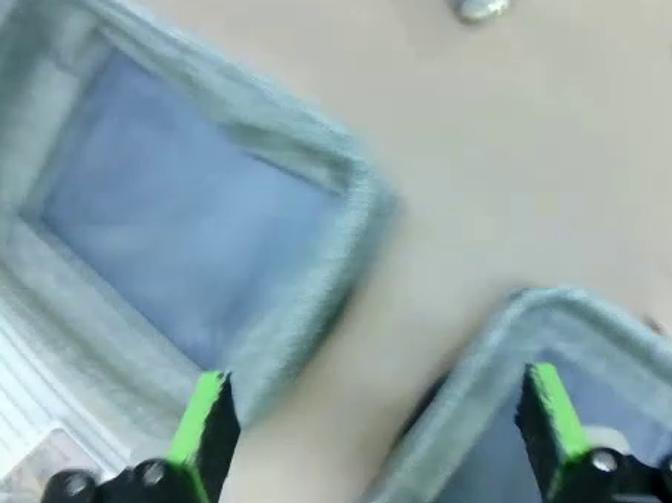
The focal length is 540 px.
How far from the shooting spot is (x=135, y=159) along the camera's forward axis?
39.4cm

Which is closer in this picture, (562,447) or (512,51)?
(562,447)

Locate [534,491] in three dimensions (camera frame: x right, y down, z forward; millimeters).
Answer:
(134, 167, 326)

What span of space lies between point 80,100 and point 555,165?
37.4 cm

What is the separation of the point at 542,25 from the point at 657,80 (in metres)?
0.102

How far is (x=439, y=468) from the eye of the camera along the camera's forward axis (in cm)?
33.6

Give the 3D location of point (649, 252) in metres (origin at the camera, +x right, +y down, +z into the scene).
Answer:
(0.223, 0.003, 0.338)

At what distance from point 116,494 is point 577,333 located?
1.012ft

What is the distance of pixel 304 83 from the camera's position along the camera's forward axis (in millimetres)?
387

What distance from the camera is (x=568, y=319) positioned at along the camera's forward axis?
12.78 inches

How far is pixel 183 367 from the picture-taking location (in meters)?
0.369

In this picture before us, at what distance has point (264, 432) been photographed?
36.8 centimetres

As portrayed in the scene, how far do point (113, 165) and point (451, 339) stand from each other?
11.33 inches

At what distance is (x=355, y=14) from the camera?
387 millimetres

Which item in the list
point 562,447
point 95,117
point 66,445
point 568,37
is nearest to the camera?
point 562,447

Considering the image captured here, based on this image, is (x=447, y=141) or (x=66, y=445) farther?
(x=66, y=445)

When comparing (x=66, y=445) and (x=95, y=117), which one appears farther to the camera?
(x=66, y=445)

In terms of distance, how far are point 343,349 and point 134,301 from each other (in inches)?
6.34

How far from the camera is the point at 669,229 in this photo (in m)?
0.337

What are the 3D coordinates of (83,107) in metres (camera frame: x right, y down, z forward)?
(-0.210, -0.116, 0.398)

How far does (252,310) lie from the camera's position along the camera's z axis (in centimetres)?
36.9

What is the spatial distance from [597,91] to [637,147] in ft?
0.171

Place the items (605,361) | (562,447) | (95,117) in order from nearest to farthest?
(562,447) < (605,361) < (95,117)
